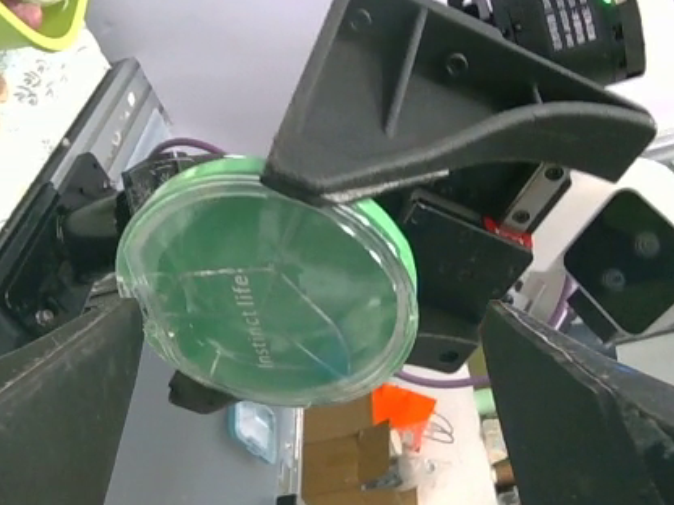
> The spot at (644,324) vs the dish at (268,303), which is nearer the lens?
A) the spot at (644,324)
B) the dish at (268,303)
B
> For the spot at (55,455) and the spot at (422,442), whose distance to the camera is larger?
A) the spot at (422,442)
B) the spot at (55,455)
A
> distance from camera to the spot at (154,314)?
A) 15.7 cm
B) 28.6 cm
A
